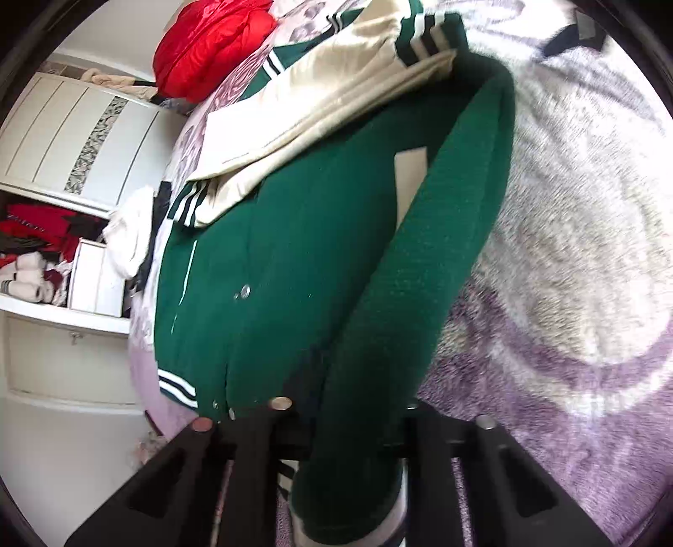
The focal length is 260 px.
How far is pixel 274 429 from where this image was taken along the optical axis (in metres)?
0.069

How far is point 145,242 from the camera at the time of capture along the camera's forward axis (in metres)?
0.657

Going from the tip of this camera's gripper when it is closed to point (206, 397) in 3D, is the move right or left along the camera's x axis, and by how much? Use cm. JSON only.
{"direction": "left", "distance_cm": 15.5}

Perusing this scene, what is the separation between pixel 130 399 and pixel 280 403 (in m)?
2.715

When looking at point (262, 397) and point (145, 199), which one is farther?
point (145, 199)

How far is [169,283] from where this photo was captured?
1.253ft

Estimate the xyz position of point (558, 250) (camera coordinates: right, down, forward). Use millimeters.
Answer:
(101, -16, 86)

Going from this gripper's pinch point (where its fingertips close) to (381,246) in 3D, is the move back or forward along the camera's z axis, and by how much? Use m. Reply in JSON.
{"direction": "forward", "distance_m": 0.028}

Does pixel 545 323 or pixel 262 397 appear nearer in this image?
pixel 545 323

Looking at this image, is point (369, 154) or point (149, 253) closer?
point (369, 154)

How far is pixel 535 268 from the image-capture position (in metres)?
0.096

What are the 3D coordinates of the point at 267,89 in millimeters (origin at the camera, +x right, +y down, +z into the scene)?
(-121, -335, 336)

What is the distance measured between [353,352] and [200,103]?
4.175 feet

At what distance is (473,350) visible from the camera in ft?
0.388

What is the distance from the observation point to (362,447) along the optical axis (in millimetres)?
70

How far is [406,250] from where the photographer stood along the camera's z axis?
0.281 ft

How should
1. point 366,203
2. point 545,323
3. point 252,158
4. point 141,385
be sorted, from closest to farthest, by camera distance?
point 545,323
point 366,203
point 252,158
point 141,385

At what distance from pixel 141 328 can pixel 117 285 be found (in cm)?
110.9

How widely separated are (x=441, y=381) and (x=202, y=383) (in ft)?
0.874

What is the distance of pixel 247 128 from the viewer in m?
0.341

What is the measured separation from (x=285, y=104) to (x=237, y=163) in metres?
0.106

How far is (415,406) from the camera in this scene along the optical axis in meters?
0.079

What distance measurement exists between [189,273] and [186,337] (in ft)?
0.340

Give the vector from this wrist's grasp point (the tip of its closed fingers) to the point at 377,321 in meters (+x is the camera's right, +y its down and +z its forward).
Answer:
(0.013, -0.023, -0.048)

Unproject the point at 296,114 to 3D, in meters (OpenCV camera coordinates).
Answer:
(-0.052, -0.210, 0.263)

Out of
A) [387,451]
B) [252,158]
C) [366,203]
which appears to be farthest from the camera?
[252,158]

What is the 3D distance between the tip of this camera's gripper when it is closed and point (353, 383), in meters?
0.053
